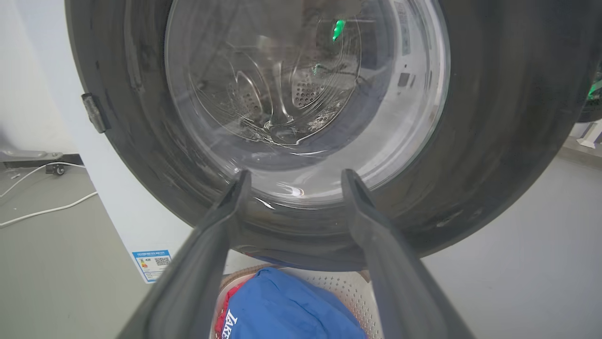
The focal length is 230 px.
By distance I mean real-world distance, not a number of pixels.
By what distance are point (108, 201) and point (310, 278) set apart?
0.39 metres

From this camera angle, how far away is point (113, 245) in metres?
0.63

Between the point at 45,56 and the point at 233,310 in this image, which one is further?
the point at 233,310

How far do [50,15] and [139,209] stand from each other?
0.29 meters

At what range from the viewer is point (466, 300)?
0.56 m

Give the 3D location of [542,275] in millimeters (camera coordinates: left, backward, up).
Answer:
(-705, -622, -326)

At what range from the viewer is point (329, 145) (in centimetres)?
41.0

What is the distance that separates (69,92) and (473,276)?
36.89 inches

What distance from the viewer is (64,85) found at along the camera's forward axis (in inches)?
10.65

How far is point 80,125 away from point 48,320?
48.5 centimetres

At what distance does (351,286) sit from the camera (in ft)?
1.53

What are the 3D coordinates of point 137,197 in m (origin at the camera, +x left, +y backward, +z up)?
(0.271, -0.380, -0.058)

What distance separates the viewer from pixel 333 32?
0.33 metres

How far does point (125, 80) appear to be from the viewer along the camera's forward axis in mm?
245

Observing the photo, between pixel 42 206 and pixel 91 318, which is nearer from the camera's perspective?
pixel 91 318

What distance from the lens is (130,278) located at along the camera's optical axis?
0.55m

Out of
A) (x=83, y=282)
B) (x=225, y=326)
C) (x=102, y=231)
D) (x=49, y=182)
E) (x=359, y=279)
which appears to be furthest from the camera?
(x=49, y=182)

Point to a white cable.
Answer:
[42, 212]
